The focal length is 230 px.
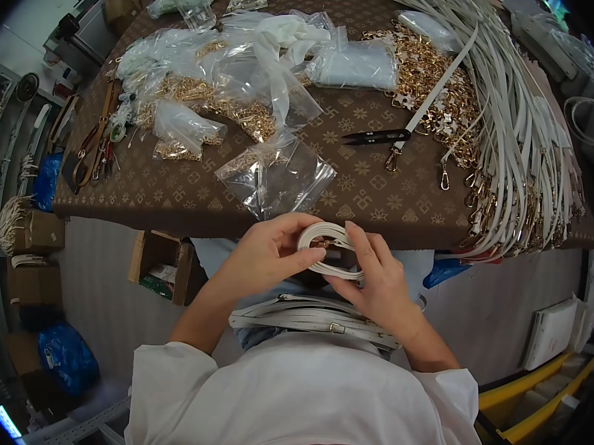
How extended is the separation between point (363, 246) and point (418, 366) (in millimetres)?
215

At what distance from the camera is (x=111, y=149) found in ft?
1.23

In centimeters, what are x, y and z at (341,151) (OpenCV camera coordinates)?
(6.5, -10.3, 31.5)

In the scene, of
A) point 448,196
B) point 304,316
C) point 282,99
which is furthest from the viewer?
point 304,316

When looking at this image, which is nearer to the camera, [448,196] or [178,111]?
[448,196]

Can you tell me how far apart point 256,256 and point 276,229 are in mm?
35

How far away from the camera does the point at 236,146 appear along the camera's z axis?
33.9 cm

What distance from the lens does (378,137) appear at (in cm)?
30.4

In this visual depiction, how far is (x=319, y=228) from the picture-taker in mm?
252

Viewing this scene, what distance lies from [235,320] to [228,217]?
0.906ft

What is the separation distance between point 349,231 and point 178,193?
0.894 ft

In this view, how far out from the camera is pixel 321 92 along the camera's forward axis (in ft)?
1.09

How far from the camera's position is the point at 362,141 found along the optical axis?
0.31m

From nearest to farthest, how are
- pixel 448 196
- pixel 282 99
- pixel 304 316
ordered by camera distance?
pixel 448 196 < pixel 282 99 < pixel 304 316

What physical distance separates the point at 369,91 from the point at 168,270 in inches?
44.78

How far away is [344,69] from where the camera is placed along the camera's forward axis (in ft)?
1.02

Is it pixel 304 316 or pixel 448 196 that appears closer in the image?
pixel 448 196

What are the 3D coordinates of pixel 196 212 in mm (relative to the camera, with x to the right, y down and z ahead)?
(-156, -16, 332)

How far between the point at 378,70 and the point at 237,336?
2.011ft

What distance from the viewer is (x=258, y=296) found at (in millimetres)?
476

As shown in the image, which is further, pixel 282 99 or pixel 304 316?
pixel 304 316

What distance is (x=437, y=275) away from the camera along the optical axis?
922 millimetres

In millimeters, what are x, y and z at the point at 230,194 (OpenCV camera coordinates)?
(-98, -41, 326)
